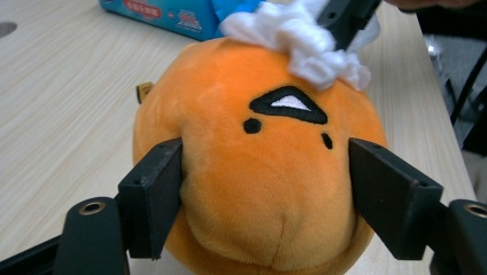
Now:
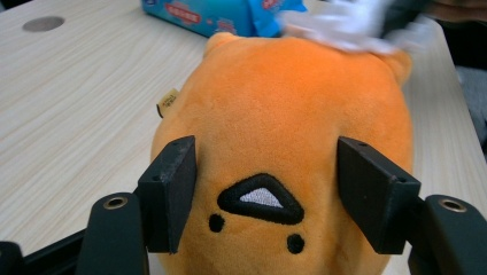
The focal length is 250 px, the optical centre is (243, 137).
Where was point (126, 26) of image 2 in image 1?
[86, 27]
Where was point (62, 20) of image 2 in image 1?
[15, 25]
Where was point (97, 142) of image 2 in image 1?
[59, 155]
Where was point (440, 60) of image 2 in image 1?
[410, 34]
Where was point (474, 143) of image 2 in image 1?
[443, 118]
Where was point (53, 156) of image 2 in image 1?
[12, 174]
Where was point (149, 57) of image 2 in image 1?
[112, 58]
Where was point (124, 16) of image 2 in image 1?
[83, 16]
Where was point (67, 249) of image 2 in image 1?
on the gripper
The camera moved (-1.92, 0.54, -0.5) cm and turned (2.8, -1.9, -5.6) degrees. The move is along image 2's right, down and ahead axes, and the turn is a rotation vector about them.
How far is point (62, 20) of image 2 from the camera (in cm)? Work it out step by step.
In image 1: (15, 25)
Lens distortion: small
Corrected for the turn = (15, 25) rotated by (-2.8, 1.9, 5.6) degrees = (45, 22)
Parallax in x = 45 - 62 = -17 px
Pixels from centre = 45 - 243 = -198 px
Depth = (focal length * move right - pixels from centre * move ahead) / parallax = (250 * (-1.92) - (-198) * (-0.5)) / (-17) = (-480 - 99) / (-17) = -579 / (-17) = 34.1 cm
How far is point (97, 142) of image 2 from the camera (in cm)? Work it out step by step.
In image 1: (59, 155)
Lens distortion: small
Corrected for the turn = (59, 155) rotated by (-2.8, 1.9, 5.6) degrees = (70, 149)
Parallax in x = 70 - 97 = -27 px
Pixels from centre = 70 - 243 = -173 px
Depth = (focal length * move right - pixels from centre * move ahead) / parallax = (250 * (-1.92) - (-173) * (-0.5)) / (-27) = (-480 - 86.5) / (-27) = -566.5 / (-27) = 21.0 cm
